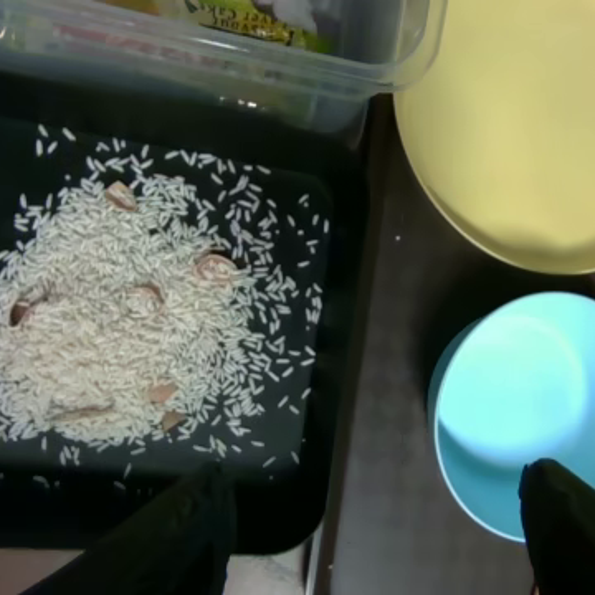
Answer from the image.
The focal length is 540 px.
Would a move to the left bring the gripper in line with the light blue round bowl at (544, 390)? Return a boolean.
False
